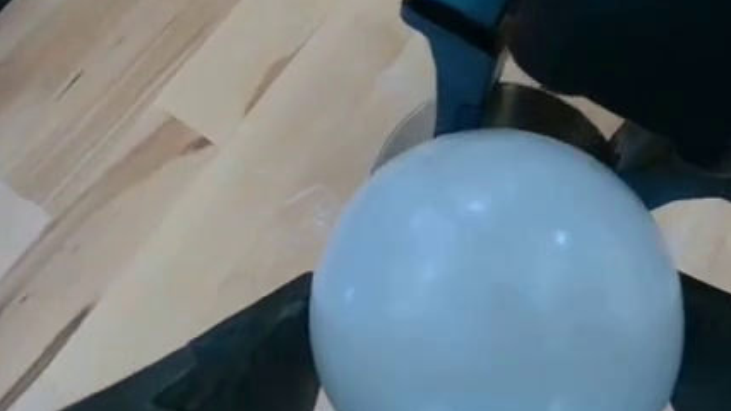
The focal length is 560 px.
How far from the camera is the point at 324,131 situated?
11.33 inches

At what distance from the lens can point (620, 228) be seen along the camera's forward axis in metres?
0.079

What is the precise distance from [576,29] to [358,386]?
2.46 inches

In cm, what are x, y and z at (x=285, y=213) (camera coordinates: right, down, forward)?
(-3.8, 0.4, 27.9)

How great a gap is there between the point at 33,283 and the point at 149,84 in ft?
0.359

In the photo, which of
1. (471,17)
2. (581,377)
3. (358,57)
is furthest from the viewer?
(358,57)

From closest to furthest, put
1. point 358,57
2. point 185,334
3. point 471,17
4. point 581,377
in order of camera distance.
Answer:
point 581,377, point 471,17, point 185,334, point 358,57

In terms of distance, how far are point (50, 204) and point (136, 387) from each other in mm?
253

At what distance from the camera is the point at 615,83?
0.272ft

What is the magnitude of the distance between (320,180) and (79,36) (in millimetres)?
149

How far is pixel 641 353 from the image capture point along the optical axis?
75 millimetres

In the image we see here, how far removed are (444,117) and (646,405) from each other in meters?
0.106

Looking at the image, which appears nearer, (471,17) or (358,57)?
(471,17)

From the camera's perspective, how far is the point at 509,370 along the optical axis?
0.074 metres

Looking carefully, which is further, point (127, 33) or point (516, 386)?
point (127, 33)

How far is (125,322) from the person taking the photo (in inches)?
10.64

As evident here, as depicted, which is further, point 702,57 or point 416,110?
point 416,110

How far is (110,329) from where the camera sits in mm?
270

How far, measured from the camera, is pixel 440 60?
0.489 feet

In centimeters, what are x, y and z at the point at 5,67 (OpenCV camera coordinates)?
(-18.0, -7.0, 30.6)

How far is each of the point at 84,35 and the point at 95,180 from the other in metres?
0.080

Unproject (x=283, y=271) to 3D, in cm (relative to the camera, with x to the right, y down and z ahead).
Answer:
(-3.8, 3.1, 27.2)

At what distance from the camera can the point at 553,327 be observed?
7.4cm
